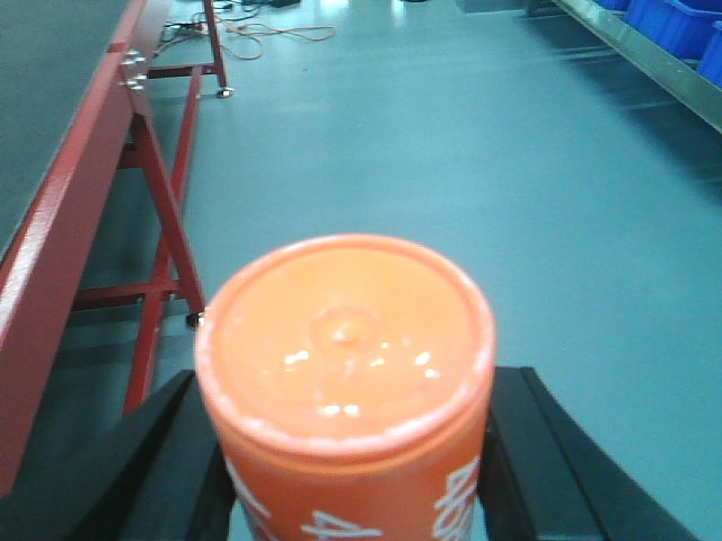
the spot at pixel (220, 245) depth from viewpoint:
6 feet
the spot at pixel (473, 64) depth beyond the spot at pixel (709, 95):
3 feet
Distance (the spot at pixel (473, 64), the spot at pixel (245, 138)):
4 feet
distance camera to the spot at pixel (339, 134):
7 feet
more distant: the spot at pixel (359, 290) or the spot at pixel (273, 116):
the spot at pixel (273, 116)
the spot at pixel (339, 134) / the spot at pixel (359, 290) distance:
7 feet
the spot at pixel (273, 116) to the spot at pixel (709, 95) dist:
5 feet
